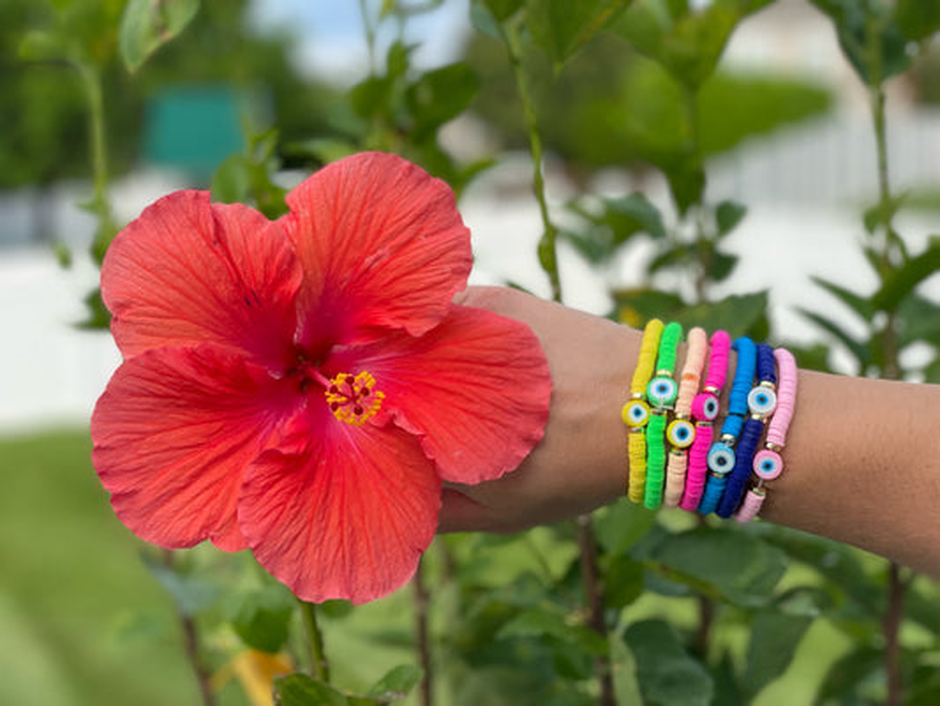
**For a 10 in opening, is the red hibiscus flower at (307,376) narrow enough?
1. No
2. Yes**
2

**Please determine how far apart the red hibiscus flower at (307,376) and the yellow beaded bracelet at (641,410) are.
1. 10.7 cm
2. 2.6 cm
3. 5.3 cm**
1

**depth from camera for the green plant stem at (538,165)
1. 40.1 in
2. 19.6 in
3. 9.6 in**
2

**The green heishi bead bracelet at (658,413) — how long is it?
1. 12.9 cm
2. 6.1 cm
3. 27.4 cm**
2

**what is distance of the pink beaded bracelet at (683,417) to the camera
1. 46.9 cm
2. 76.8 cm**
1

